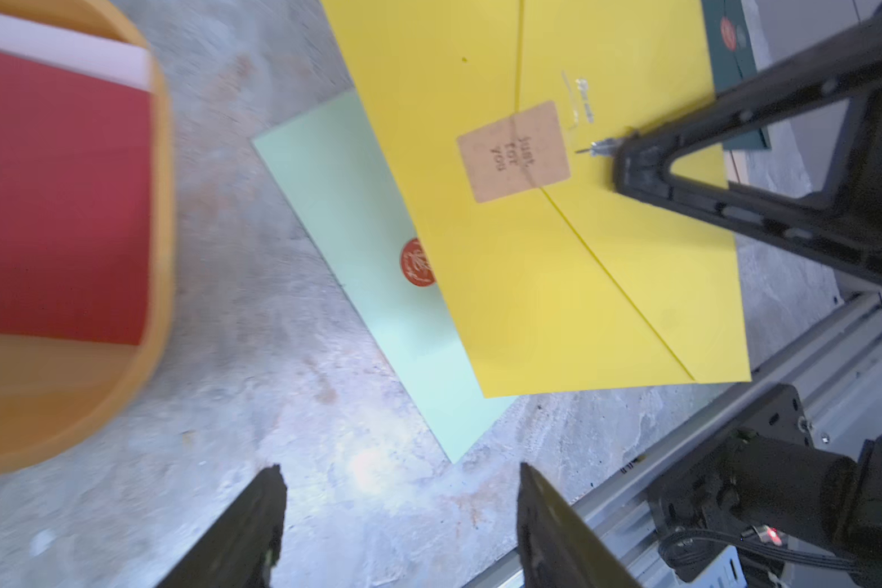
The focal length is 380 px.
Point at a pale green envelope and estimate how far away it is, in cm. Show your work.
Position in the image: (321, 152)
Endpoints: (303, 114), (472, 443)
Size in the image = sqrt((472 - 303)^2 + (443 - 114)^2) = 370 px
Actual size ≈ 21.7 cm
Distance from the camera = focal length * actual size / size in the image = 380 * 21.7 / 370 = 22.3 cm
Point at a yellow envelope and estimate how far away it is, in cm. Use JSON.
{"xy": [482, 9], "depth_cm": 12.5}
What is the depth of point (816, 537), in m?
0.259
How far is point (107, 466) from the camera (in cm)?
17.6
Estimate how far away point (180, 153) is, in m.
0.198
